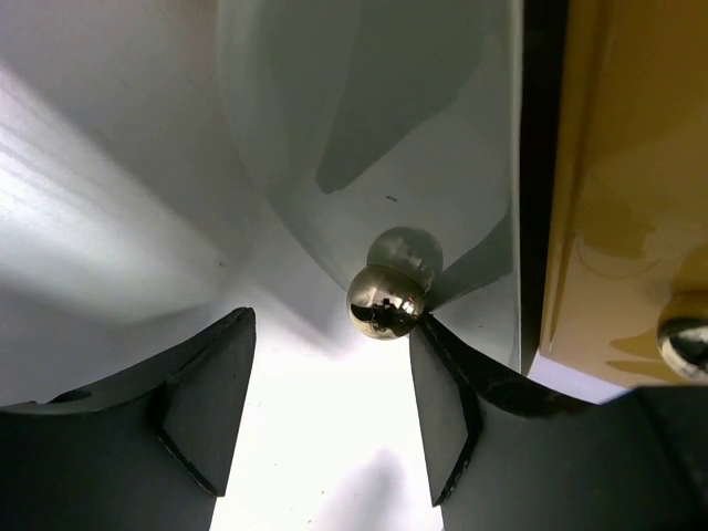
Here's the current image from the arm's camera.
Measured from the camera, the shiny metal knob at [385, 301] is 5 inches away.
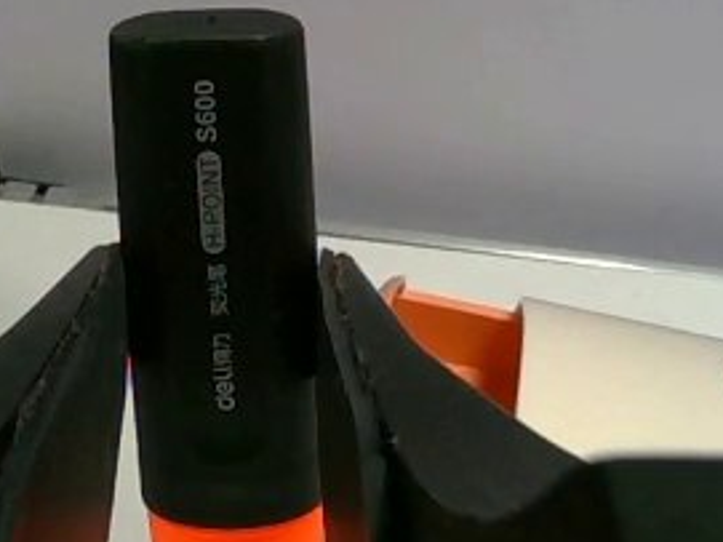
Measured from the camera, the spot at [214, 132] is 5 inches away.
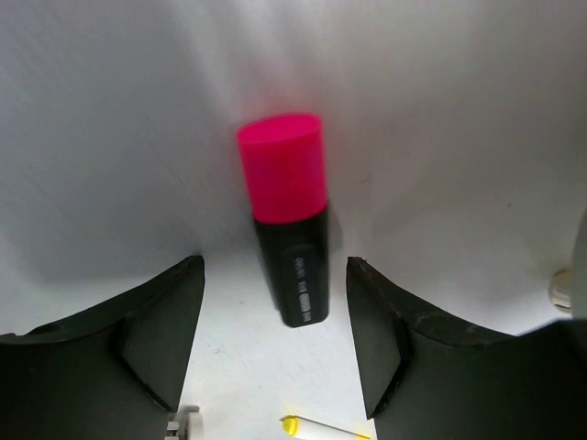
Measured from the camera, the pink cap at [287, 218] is 5 inches away.
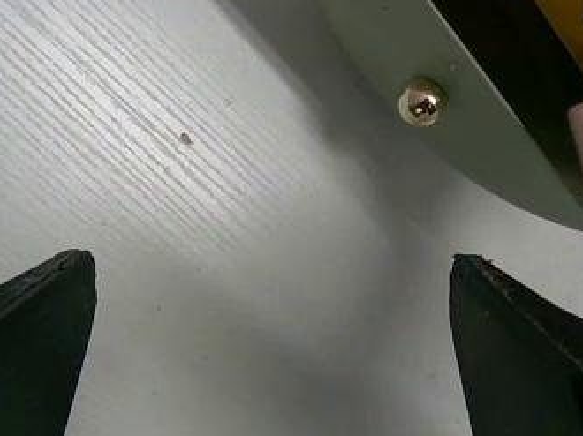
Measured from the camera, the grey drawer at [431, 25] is 11 inches away.
